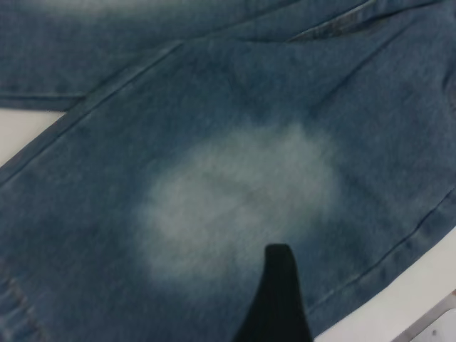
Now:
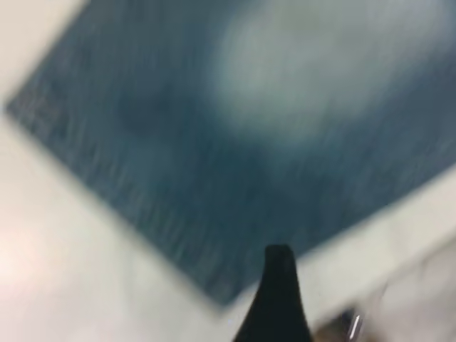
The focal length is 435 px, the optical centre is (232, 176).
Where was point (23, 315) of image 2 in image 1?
out of view
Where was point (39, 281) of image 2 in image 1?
out of view
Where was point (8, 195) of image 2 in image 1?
out of view
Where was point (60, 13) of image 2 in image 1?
[21, 136]
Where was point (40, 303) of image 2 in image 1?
out of view
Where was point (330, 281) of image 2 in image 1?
out of view
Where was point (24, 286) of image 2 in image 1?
out of view
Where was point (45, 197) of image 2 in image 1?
out of view
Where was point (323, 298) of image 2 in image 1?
out of view
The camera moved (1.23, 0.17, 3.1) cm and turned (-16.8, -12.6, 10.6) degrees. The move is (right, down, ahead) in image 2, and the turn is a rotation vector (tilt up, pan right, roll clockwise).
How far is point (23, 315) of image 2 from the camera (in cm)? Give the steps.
In image 1: out of view, so can't triangulate
Estimated depth ≈ 21.4 cm
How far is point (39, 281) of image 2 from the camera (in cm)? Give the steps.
In image 1: out of view, so can't triangulate
Estimated depth ≈ 21.2 cm
